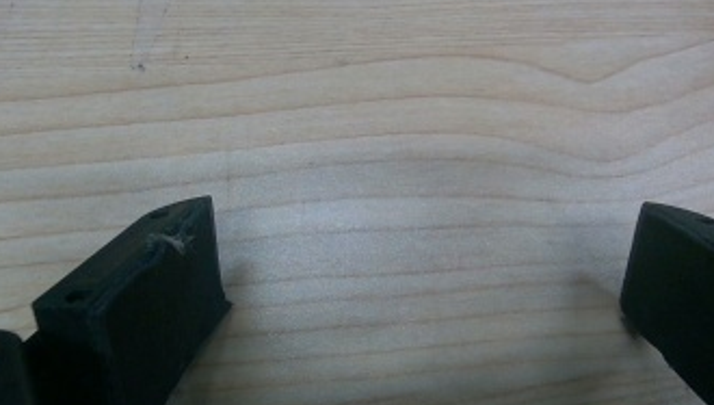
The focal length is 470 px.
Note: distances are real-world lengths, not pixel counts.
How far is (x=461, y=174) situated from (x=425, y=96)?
0.081 ft

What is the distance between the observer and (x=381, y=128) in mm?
120

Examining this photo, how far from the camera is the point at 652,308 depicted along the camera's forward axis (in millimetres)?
78

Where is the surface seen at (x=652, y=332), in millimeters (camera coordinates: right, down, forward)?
(53, 23, 81)

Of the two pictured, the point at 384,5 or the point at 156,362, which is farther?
the point at 384,5

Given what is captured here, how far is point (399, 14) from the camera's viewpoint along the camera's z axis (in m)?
0.137

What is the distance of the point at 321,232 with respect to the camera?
108mm

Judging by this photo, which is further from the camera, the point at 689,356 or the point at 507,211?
the point at 507,211

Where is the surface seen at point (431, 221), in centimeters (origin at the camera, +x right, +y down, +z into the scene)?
(1.7, 0.4, 10.8)

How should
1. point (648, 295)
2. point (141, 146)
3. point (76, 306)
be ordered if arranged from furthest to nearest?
point (141, 146) > point (648, 295) > point (76, 306)

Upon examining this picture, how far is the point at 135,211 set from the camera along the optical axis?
11.2 cm

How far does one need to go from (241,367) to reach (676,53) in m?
0.140

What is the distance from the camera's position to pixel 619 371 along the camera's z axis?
9.1 centimetres

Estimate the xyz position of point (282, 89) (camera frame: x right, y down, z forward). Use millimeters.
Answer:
(-20, -30, 126)

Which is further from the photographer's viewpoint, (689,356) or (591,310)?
(591,310)

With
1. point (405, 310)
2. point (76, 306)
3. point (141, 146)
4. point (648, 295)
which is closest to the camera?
point (76, 306)

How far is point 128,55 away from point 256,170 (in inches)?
2.12

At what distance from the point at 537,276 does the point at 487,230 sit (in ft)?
0.048

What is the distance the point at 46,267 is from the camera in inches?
4.18

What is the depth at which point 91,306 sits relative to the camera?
5.8 cm

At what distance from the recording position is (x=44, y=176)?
4.59 inches

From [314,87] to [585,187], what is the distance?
0.239 ft

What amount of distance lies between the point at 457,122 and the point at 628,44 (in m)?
0.058
